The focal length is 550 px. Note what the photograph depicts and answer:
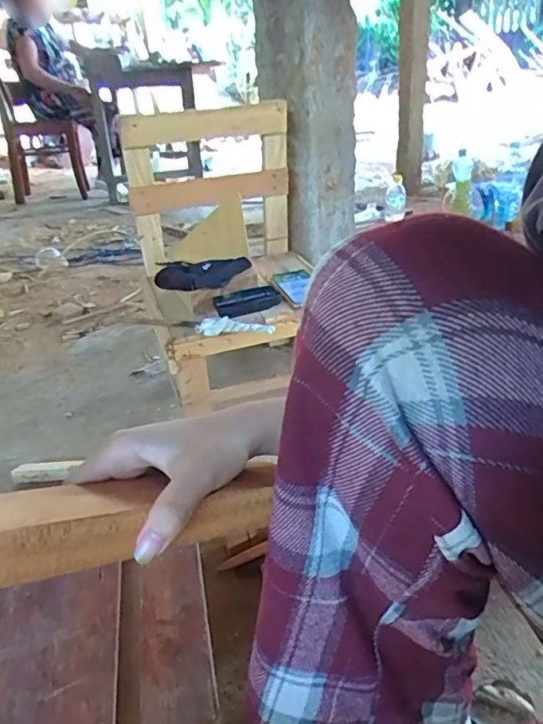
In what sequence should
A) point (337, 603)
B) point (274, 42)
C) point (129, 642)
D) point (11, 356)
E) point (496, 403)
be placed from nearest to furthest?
point (496, 403) < point (337, 603) < point (129, 642) < point (274, 42) < point (11, 356)

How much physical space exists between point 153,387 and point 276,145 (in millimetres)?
555

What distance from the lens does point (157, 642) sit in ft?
1.450

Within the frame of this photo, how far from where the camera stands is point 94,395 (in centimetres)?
116.8

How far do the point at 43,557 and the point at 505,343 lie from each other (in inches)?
9.16

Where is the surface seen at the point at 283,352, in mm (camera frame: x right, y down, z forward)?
(28, -21, 1235)

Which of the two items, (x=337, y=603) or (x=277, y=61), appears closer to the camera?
(x=337, y=603)

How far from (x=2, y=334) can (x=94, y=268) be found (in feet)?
1.925

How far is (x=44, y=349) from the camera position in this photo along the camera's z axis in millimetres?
1412

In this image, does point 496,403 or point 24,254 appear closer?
point 496,403

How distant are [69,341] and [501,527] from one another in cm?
134.1

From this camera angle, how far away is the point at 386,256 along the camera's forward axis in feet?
0.796

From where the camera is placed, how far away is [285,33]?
3.324 feet

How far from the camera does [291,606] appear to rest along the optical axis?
1.078ft

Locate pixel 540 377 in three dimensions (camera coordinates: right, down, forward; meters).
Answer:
(0.116, 0.007, 0.236)

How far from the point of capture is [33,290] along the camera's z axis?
1860 mm

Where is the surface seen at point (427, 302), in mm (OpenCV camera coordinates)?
(67, -25, 232)

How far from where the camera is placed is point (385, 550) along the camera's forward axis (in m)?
0.287

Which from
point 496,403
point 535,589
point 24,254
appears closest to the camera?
point 496,403

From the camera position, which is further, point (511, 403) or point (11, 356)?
point (11, 356)

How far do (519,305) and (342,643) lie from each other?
23.8 centimetres

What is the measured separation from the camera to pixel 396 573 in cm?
29.4
